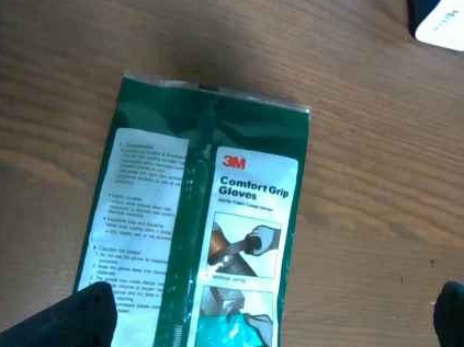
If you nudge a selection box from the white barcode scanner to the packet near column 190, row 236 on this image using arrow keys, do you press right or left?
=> left
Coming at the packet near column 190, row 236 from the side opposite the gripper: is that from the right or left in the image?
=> left
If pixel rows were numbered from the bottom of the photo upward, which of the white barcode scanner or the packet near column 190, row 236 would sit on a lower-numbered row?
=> the packet
